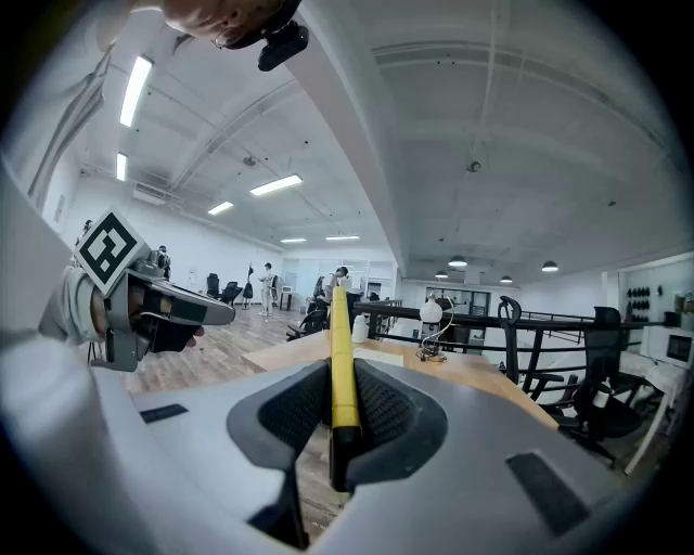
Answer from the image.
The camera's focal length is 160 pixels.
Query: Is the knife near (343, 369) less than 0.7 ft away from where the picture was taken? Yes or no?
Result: yes
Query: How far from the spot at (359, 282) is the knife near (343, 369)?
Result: 18.6 ft
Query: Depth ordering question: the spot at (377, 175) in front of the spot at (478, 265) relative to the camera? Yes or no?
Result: yes
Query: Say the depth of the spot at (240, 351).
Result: 6.9 ft
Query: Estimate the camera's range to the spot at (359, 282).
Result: 18.9 ft
